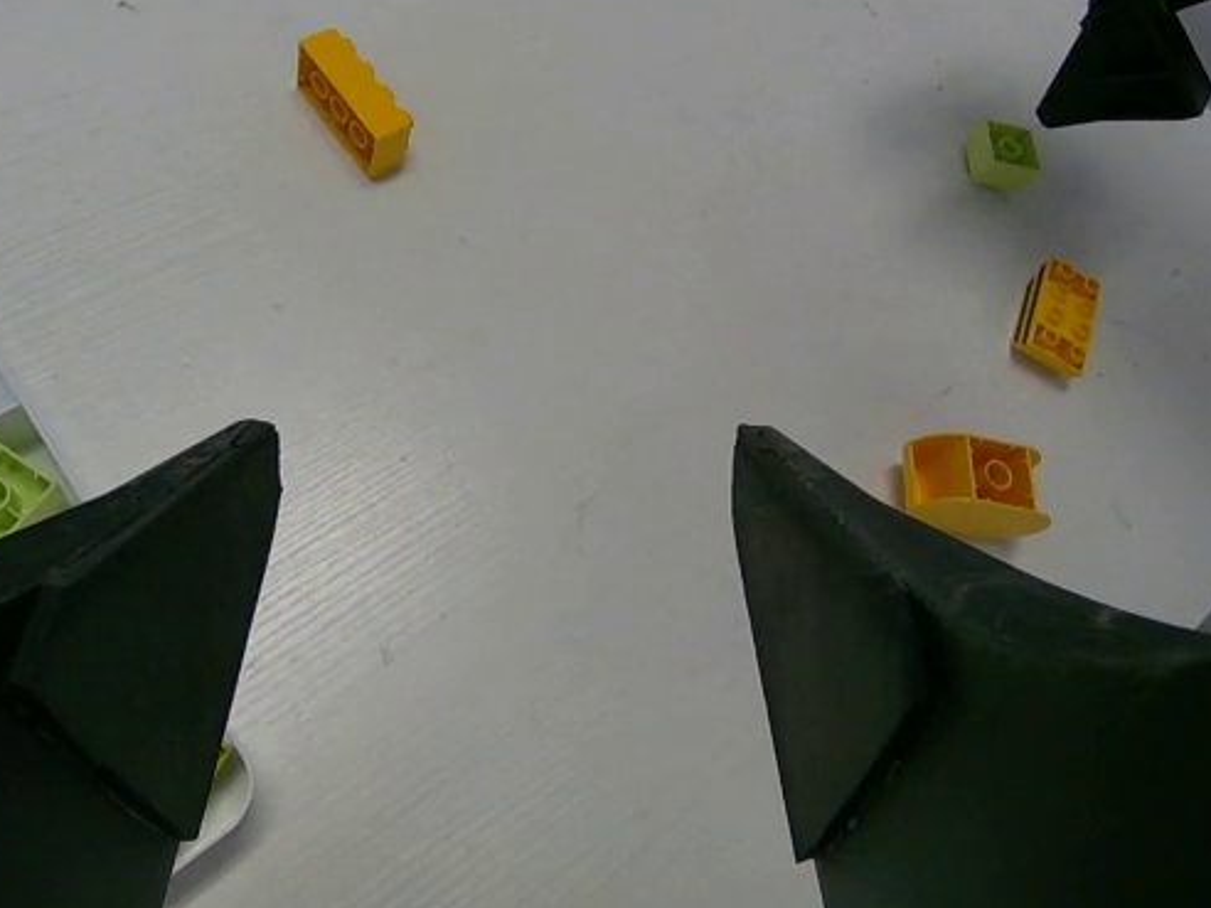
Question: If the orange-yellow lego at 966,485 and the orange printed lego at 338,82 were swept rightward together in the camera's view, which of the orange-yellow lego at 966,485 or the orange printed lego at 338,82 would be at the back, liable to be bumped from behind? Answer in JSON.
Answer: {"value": "the orange printed lego"}

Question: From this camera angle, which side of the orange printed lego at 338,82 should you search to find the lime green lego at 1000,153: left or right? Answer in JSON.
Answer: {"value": "right"}

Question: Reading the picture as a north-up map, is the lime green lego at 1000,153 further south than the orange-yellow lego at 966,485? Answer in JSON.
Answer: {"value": "no"}

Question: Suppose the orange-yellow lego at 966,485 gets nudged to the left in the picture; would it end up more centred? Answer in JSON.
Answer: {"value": "yes"}

